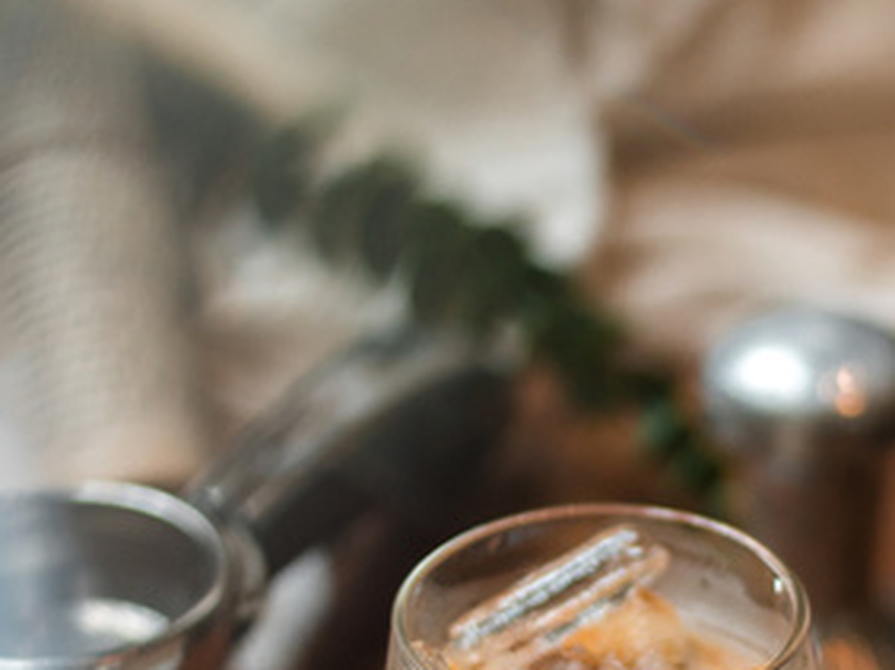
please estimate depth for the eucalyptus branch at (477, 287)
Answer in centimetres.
67.8 centimetres
